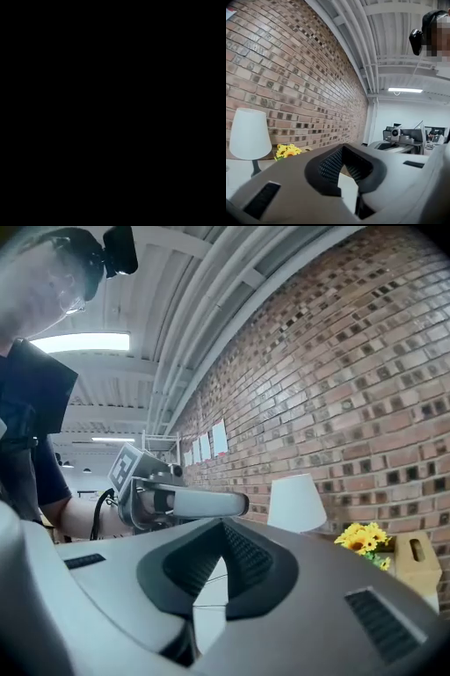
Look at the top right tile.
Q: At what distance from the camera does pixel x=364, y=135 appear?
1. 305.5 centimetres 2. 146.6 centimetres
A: 1
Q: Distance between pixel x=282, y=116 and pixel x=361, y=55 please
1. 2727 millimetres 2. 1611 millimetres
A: 2
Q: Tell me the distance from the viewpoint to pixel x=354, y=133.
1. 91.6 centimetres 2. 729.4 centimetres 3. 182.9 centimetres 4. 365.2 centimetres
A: 3
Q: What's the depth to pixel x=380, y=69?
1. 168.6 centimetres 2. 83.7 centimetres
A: 1
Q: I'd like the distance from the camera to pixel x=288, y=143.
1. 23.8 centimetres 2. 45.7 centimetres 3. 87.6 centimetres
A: 2
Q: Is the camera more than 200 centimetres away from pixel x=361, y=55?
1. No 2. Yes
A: 1
